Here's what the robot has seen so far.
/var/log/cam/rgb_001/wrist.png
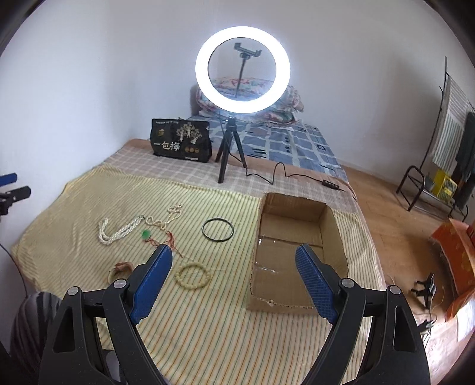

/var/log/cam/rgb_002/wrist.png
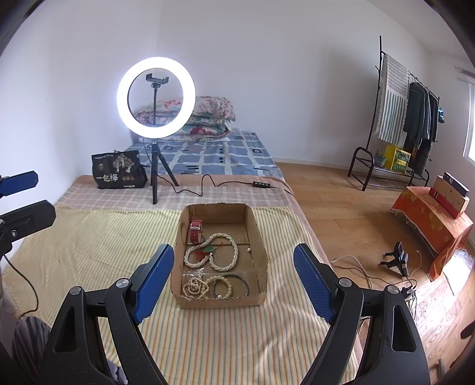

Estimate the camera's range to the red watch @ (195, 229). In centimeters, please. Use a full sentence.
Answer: In camera coordinates, the red watch @ (195, 229) has a depth of 39.0 cm.
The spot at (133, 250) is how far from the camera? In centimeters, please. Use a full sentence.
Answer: The image puts the spot at (133, 250) at a depth of 38.6 cm.
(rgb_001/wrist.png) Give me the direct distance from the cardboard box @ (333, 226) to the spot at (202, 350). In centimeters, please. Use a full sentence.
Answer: The Euclidean distance from the cardboard box @ (333, 226) to the spot at (202, 350) measures 35.1 cm.
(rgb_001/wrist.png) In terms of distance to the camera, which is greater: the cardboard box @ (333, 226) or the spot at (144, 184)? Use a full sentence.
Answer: Of the cardboard box @ (333, 226) and the spot at (144, 184), the one farther from the camera is the spot at (144, 184).
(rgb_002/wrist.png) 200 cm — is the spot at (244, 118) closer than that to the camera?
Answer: yes
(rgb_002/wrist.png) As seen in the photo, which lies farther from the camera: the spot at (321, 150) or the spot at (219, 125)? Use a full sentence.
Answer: Between the spot at (321, 150) and the spot at (219, 125), the object deeper in the scene is the spot at (321, 150).
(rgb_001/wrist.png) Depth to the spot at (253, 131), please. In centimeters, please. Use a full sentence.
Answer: The spot at (253, 131) sits 106.3 cm from the camera.
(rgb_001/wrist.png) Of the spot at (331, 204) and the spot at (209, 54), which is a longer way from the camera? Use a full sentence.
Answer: Between the spot at (331, 204) and the spot at (209, 54), the greater distance from the camera belongs to the spot at (331, 204).
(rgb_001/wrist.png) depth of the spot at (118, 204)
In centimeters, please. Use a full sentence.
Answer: Judging by eye, the spot at (118, 204) is 41.7 cm from the camera.
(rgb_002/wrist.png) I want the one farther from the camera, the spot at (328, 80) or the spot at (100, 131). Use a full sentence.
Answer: Ranking the spot at (328, 80) and the spot at (100, 131) by depth, the farther comes out as the spot at (328, 80).
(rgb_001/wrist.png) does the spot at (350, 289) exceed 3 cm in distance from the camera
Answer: yes
